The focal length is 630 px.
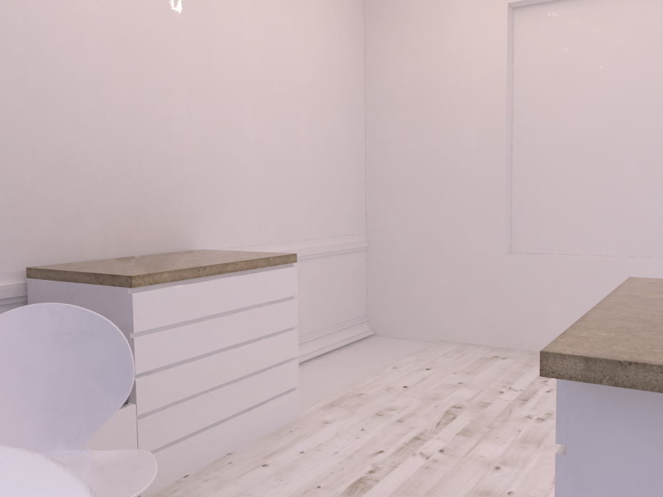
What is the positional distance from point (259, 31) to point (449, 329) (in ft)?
8.45

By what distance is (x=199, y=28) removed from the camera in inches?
138

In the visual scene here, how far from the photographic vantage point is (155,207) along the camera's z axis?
3.26 metres

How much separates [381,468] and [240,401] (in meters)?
0.69

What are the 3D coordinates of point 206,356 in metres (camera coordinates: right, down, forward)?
(-0.52, 0.46, 2.64)

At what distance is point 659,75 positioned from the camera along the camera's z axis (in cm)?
409

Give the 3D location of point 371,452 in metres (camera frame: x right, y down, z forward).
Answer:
(0.17, 0.90, 2.75)

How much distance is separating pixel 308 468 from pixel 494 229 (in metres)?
2.61

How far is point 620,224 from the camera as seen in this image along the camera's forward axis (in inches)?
168

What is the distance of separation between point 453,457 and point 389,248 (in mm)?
2545

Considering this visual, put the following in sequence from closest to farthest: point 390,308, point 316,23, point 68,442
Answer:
1. point 68,442
2. point 316,23
3. point 390,308

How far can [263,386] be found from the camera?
9.68 feet

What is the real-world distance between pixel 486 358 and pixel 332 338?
45.1 inches

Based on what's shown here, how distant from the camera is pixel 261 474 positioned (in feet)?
8.34

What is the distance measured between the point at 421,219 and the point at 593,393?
377cm

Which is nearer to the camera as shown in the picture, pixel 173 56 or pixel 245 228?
pixel 173 56

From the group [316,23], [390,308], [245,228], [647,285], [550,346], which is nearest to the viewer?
[550,346]

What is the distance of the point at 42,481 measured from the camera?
1082mm

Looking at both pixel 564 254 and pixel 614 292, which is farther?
pixel 564 254

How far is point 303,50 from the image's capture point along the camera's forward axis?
435cm

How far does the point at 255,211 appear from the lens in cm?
396

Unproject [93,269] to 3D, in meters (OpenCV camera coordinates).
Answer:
(-0.96, 0.08, 2.53)

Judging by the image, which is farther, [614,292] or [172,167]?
[172,167]
